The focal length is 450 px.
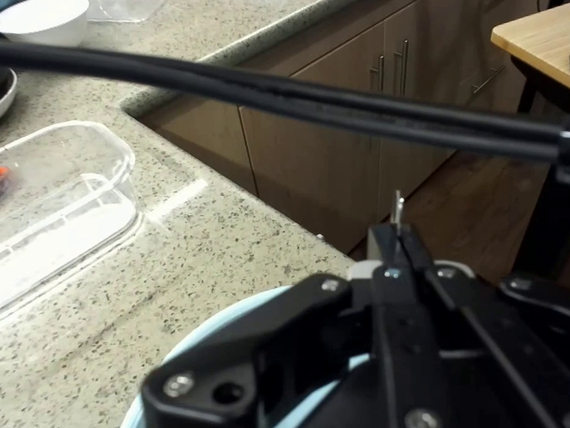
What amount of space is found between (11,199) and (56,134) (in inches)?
4.23

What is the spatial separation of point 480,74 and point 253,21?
976mm

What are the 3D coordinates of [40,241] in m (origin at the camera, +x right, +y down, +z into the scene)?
(-0.217, 0.024, 0.419)

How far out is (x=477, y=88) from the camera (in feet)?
4.683

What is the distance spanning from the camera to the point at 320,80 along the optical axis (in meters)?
0.855

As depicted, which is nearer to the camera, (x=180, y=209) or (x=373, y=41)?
(x=180, y=209)

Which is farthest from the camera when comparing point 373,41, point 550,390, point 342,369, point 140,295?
point 373,41

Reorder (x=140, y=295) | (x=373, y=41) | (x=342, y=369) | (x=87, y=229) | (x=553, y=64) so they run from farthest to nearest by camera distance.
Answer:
1. (x=373, y=41)
2. (x=553, y=64)
3. (x=87, y=229)
4. (x=140, y=295)
5. (x=342, y=369)

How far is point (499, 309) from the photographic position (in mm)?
100

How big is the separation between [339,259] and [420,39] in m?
0.863

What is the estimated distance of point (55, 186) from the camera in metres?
0.472

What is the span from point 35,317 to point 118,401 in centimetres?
10.9

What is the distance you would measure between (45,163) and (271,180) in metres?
0.459

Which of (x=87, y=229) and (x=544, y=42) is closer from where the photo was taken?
(x=87, y=229)

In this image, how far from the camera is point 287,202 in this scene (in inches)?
38.38

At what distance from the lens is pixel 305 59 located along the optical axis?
2.610 ft

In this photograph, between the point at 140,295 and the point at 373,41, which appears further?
the point at 373,41

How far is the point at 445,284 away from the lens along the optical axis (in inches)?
4.72

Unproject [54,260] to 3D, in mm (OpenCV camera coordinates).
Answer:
(-196, 40, 399)

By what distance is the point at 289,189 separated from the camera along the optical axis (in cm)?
96.0

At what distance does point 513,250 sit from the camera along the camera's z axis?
1374 millimetres

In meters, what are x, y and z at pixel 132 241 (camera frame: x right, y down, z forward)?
(-0.134, 0.024, 0.407)

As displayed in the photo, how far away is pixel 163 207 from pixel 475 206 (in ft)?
4.364
